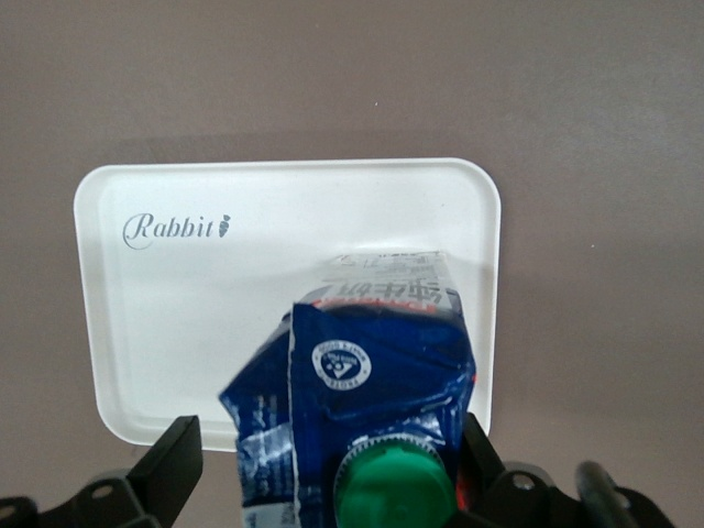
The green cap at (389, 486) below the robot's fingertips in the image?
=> yes
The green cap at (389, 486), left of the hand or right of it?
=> right
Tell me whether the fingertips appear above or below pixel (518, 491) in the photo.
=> above
